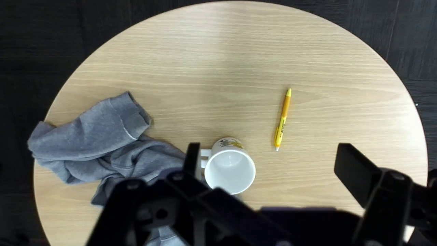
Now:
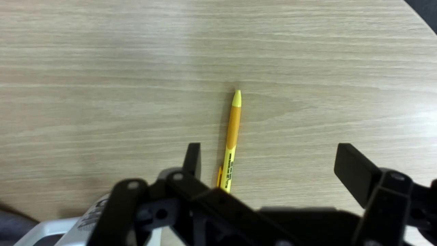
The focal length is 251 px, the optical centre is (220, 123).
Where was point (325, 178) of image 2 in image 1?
[331, 135]
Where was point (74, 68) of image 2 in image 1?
[214, 77]
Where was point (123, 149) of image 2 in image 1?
[231, 116]
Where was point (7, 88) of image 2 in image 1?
[183, 85]
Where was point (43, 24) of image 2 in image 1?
[205, 57]
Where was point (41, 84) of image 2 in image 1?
[198, 84]
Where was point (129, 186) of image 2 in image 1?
on the gripper
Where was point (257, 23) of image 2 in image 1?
[300, 57]
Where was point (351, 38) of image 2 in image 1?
[345, 64]
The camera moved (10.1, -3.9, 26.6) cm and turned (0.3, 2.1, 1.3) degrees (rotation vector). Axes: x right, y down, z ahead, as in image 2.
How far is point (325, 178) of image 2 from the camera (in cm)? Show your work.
In image 1: (331, 135)
Lens distortion: small
With the camera's turn undone = (331, 135) rotated by (-0.3, -2.1, -1.3) degrees = (320, 134)
Parallax in y = 134 - 178 = -44 px
Pixels from centre = 134 - 123 = 11 px
Depth = (focal length * move down - pixels from centre * move ahead) / parallax = (251 * (-3.9) - 11 * 26.6) / (-44) = (-978.9 - 292.6) / (-44) = -1271.5 / (-44) = 28.9 cm
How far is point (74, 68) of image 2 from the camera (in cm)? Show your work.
In image 1: (214, 77)
Lens distortion: small
With the camera's turn undone = (214, 77) rotated by (-0.3, -2.1, -1.3) degrees = (204, 79)
Parallax in x = 204 - 74 = 130 px
Pixels from centre = 204 - 220 = -16 px
Depth = (focal length * move right - pixels from centre * move ahead) / parallax = (251 * 10.1 - (-16) * 26.6) / 130 = (2535.1 - (-425.6)) / 130 = 2960.7 / 130 = 22.8 cm
